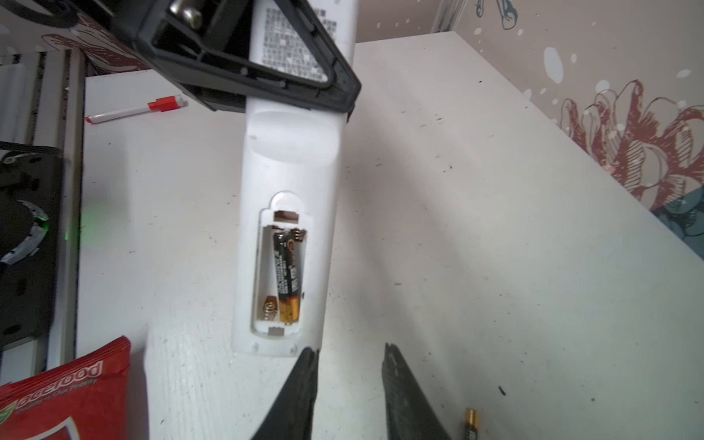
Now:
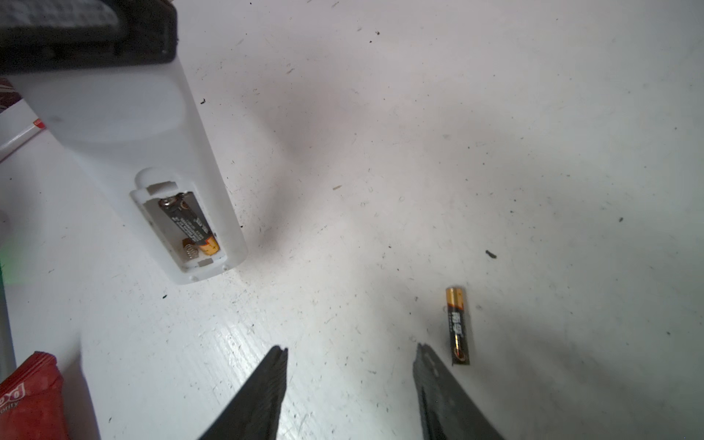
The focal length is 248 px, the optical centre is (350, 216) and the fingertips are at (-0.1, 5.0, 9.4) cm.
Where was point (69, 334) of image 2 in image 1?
[138, 322]
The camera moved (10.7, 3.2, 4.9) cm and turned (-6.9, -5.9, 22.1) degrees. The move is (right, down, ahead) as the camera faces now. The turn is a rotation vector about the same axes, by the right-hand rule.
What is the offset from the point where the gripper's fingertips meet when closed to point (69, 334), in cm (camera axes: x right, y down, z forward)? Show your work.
Same point in image 1: (138, 322)
Lens distortion: small
Without the rotation = (138, 322) rotated by (6.9, 5.9, -22.1) degrees = (230, 341)
Shift in x = 230 - 69 = 161 px
Pixels from centre = 230 - 350 = -120 px
Depth = (focal length × move right - pixels from centre × move ahead) / shift = (248 × 10.7 - (-120) × 4.9) / 161 = (2653.6 - (-588)) / 161 = 3241.6 / 161 = 20.1 cm
Right of the camera ≈ -22.9 cm
Down from the camera ≈ 9.1 cm
From the fingertips = (right, down, depth) - fingertips = (-22.9, 9.1, 20.1) - (-0.1, 5.0, 9.4) = (-22.8, 4.1, 10.7) cm
Would closing now pinch that exact spot? no
